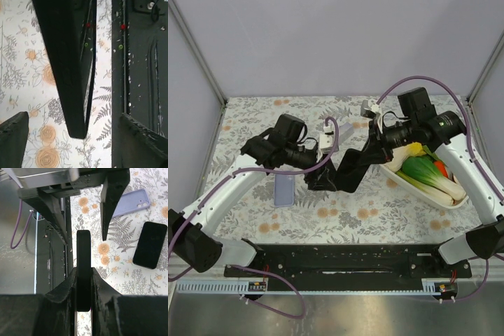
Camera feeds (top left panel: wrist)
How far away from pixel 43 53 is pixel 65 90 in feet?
1.033

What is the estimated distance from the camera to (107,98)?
41.0 cm

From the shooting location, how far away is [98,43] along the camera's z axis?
0.429 metres

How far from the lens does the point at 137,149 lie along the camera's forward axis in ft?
0.350

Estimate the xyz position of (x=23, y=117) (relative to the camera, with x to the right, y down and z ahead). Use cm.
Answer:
(-3.7, 2.1, 13.5)

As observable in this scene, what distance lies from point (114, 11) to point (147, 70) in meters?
0.138

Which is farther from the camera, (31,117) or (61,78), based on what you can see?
(31,117)

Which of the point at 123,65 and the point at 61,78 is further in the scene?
the point at 123,65

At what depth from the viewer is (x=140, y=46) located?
44.9cm

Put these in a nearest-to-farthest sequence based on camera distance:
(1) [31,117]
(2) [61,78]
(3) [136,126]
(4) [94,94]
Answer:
1. (2) [61,78]
2. (3) [136,126]
3. (1) [31,117]
4. (4) [94,94]

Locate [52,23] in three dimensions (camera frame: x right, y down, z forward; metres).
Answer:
(-0.009, -0.018, 0.065)

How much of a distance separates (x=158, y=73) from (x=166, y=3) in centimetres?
16.0

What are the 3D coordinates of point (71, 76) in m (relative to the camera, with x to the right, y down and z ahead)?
(-0.005, -0.003, 0.087)

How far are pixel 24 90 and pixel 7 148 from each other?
28.3cm

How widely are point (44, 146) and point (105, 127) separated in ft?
0.373

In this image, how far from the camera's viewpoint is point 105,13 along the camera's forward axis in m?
0.447

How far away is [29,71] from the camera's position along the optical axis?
1.265 feet

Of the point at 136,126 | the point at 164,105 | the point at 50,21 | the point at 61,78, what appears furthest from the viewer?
the point at 164,105

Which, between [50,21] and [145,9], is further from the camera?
[145,9]

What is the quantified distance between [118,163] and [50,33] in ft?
1.208

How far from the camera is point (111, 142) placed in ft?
1.298

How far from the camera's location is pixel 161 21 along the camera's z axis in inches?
18.48

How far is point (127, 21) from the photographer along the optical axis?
455 mm
